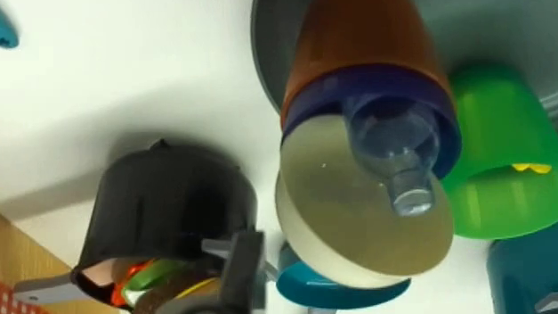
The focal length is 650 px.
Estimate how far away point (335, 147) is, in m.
0.259
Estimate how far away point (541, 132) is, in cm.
34.1
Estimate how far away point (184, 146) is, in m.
0.438
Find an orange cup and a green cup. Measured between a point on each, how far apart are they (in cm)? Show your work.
Orange cup: pixel (363, 26), depth ≈ 28.3 cm
Green cup: pixel (510, 132), depth ≈ 33.8 cm
Offset across the image ≈ 9.1 cm
Depth offset = 33.8 − 28.3 = 5.5 cm
Straight-line distance = √(offset across the image² + depth offset²) = √(9.1² + 5.5²) = 10.6 cm
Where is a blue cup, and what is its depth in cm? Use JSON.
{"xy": [339, 94], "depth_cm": 25.6}
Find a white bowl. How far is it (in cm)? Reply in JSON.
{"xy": [327, 212], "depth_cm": 25.0}
